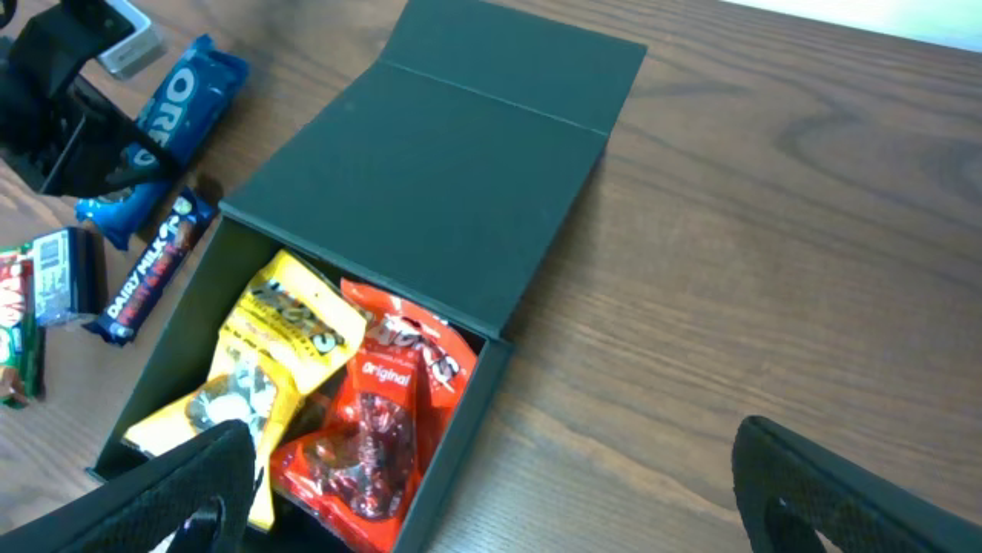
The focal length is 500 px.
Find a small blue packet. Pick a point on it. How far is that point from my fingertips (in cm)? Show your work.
Where the fingertips would meet: pixel (485, 457), depth: about 9.5 cm
Small blue packet: pixel (120, 320), depth: about 39.5 cm
Ahead = object depth - fingertip depth = 39.5 - 9.5 = 30.0 cm
Right of the fingertips: about -29.3 cm
Down from the fingertips: about 0.2 cm
Total distance = sqrt(ahead^2 + right^2 + down^2) = sqrt(30.0^2 + (-29.3)^2 + 0.2^2) = 41.9 cm
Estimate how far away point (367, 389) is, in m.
0.311
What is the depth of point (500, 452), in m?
0.336
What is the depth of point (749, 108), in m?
0.349
